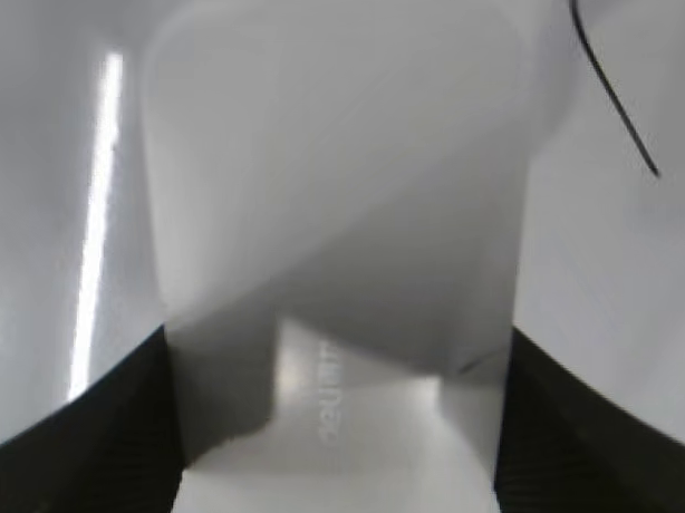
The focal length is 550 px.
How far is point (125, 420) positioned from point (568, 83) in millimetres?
188

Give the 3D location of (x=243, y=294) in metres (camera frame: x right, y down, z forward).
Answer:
(-0.018, 0.007, 0.100)

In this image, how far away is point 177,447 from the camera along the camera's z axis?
103 mm

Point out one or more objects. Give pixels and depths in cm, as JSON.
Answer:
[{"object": "black stroke", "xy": [613, 93], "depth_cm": 19.9}, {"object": "eraser", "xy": [337, 192], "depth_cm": 9.5}]

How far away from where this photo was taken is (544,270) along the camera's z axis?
224 mm

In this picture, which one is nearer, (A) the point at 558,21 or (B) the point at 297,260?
(B) the point at 297,260

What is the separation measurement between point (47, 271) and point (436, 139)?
0.783 feet

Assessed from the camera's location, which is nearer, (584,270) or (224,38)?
(224,38)

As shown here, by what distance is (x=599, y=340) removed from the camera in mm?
230

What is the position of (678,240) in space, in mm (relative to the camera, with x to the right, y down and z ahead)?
(128, -6, 211)

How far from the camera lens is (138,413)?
8.5 cm

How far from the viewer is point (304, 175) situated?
3.71 inches

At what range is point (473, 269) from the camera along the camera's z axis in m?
0.10

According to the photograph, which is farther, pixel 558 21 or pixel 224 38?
pixel 558 21

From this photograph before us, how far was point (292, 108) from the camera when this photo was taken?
0.09 m

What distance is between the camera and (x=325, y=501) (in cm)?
11.0

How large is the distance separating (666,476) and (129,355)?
0.08 metres

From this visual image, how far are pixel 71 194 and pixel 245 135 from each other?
0.629 feet
